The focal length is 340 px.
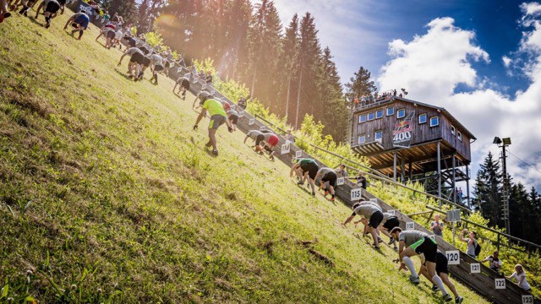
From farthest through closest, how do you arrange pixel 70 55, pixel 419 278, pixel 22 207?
1. pixel 70 55
2. pixel 419 278
3. pixel 22 207

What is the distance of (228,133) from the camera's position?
1705cm

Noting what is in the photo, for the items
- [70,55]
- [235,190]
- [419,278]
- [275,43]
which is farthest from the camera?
[275,43]

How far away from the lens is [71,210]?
4484 millimetres

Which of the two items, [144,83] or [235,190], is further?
[144,83]

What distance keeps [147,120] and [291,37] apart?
184 ft

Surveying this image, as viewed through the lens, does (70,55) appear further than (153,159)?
Yes

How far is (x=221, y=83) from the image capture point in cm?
3450

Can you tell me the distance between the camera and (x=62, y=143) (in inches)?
232

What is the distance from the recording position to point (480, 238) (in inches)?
732

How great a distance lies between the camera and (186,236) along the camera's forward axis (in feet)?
17.7

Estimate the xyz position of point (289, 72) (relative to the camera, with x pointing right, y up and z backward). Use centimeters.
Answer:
(327, 1373, -5881)

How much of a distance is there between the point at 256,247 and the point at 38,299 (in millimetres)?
3711

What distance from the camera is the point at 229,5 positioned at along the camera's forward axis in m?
61.7

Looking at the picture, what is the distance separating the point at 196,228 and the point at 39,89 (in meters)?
4.97

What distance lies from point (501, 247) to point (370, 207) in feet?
38.9

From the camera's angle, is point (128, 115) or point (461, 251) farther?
point (461, 251)

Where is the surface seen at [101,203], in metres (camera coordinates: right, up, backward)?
(-2.46, -0.75, -5.00)

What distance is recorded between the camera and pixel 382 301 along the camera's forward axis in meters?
6.84

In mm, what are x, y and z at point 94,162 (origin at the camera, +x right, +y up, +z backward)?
(-3047, -183, -5914)

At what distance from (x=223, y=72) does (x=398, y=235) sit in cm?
5777

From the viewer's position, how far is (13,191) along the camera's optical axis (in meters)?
4.23

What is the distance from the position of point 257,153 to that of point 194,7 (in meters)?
52.4
